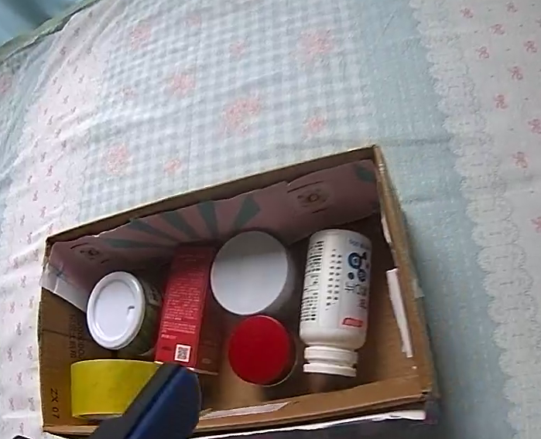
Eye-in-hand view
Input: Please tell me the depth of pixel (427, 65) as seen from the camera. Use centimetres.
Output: 42 centimetres
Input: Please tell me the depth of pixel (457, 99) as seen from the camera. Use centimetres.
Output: 39 centimetres
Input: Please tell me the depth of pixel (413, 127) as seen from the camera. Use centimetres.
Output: 40 centimetres
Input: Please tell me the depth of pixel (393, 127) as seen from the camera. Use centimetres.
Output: 41 centimetres
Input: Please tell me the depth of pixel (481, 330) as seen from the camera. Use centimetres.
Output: 32 centimetres
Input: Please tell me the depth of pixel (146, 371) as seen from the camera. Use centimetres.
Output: 35 centimetres
